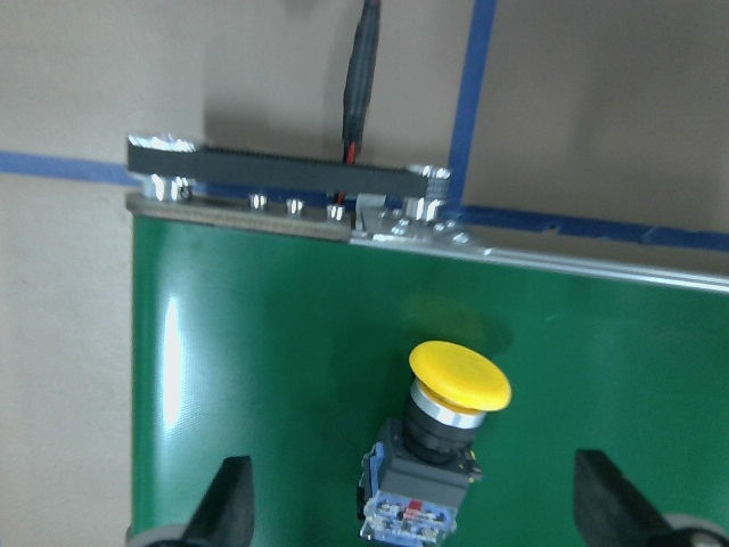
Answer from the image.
Prompt: How much should the hand move up or down, in its own frame, to line up with the yellow button?
Response: Up by 2 cm

Prompt: In the photo, does the yellow button appear to the left of the hand? (Y/N)
Response: N

Prompt: how far is the yellow button in front of gripper along the direction its pointing
Response: Around 4 cm

